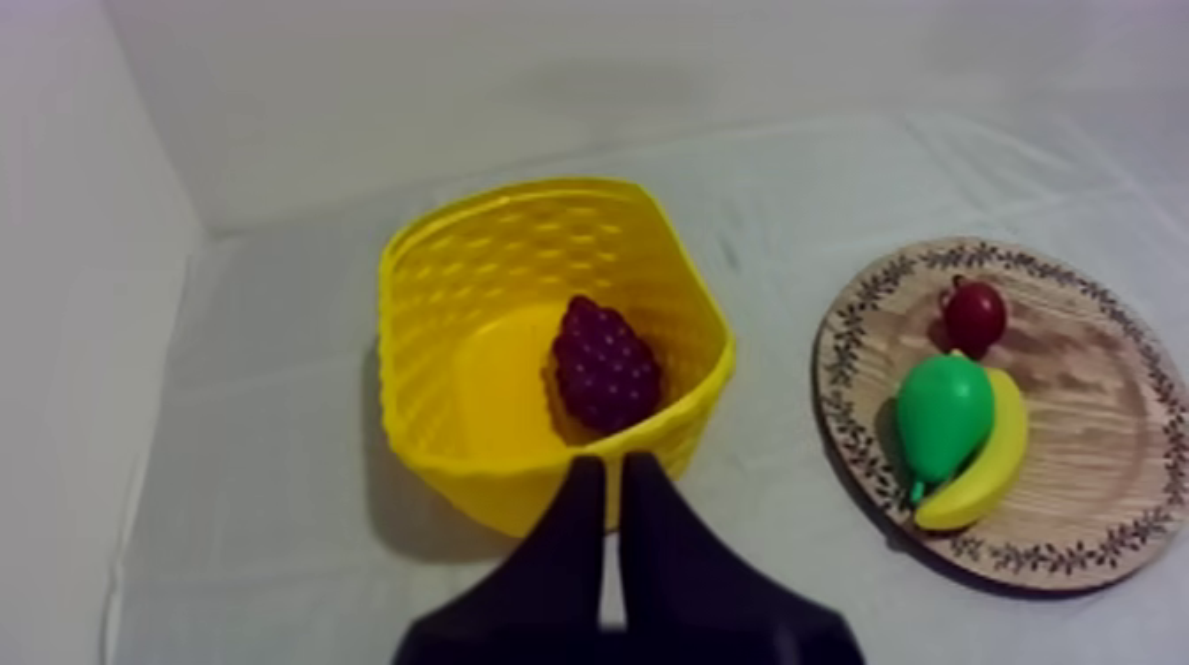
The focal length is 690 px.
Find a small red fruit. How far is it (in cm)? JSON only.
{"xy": [974, 315], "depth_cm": 44.2}
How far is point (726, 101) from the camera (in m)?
0.688
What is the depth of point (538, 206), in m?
0.488
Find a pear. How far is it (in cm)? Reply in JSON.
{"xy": [940, 411], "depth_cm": 37.5}
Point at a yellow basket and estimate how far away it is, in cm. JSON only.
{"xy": [418, 283], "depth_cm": 47.4}
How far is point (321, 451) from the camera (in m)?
0.470
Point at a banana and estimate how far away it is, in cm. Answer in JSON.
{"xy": [982, 481], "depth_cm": 35.5}
